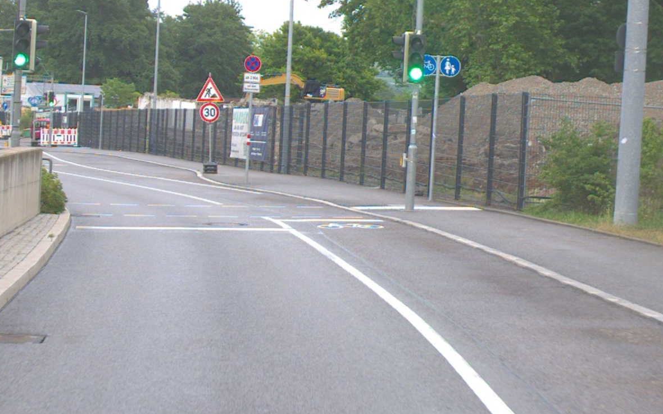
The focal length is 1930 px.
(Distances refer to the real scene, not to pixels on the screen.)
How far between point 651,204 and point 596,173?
317 centimetres

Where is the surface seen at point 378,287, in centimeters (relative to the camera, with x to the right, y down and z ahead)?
(45, 77, 1855)

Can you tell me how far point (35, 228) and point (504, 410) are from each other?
14.9 meters

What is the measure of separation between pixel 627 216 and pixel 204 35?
103 feet

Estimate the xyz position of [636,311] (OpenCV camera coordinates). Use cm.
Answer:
(255, 87, 1619)

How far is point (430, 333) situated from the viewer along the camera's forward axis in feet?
47.2

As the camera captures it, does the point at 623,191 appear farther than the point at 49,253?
Yes

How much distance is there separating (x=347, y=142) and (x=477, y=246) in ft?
93.4

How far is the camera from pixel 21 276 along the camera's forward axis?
17.2 metres

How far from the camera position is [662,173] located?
3035 centimetres

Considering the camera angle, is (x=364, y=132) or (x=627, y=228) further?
(x=364, y=132)

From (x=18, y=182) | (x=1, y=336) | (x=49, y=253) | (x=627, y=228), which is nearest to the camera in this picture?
(x=1, y=336)

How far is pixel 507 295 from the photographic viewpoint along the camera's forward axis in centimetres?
1764

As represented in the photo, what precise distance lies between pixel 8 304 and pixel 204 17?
4308cm

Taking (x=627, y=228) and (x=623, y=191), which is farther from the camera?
(x=623, y=191)

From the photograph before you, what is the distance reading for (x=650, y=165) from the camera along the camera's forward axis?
93.9ft

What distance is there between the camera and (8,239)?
70.4 ft

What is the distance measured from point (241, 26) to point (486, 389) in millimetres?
46905

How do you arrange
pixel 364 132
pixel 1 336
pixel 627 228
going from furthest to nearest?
pixel 364 132, pixel 627 228, pixel 1 336

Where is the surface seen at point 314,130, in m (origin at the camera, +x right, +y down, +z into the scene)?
(-0.51, -2.25, 57.08)

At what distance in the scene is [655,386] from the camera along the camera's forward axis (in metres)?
11.5

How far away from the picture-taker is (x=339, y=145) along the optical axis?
53.4m

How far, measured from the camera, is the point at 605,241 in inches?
994
